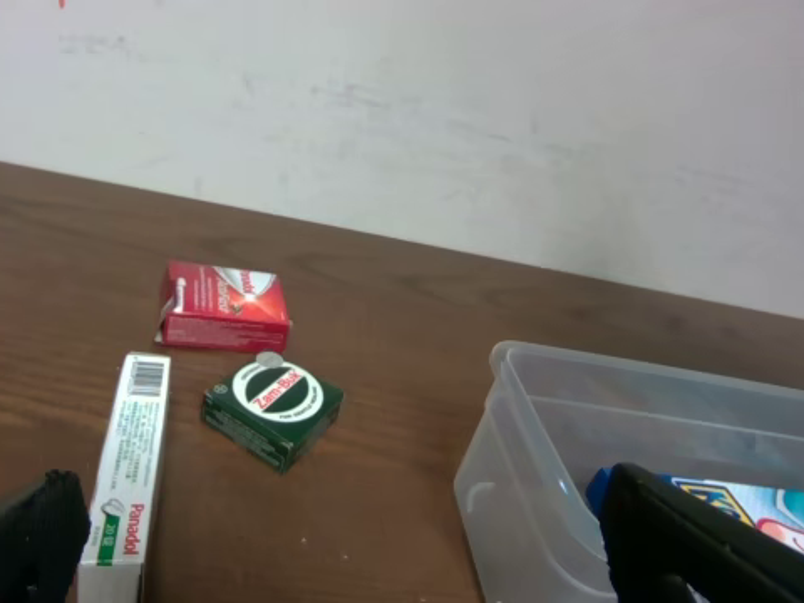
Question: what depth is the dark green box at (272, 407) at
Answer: about 0.319 m

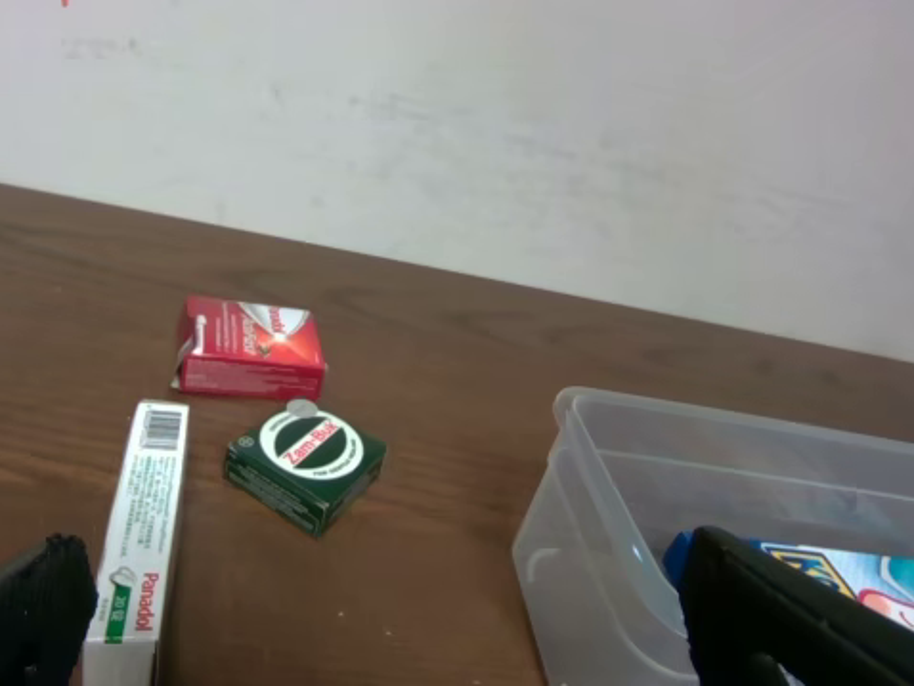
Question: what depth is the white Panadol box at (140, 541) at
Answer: about 0.226 m

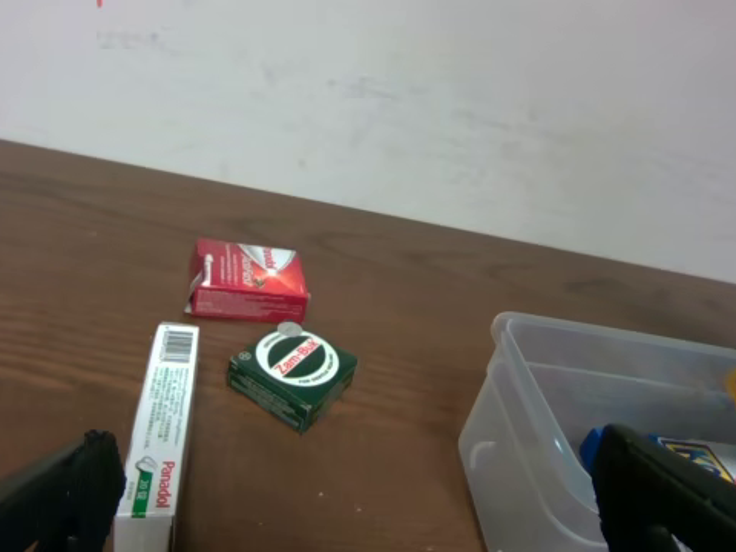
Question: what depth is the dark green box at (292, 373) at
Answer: about 0.319 m

